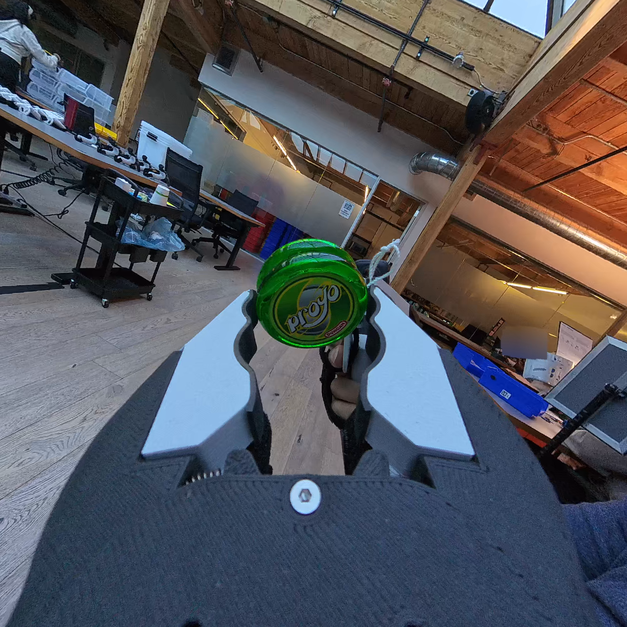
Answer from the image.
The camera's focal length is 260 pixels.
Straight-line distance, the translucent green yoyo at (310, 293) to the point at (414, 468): 8 cm.
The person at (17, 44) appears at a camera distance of 271 cm.
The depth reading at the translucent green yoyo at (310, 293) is 13 cm.
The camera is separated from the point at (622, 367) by 87 cm.
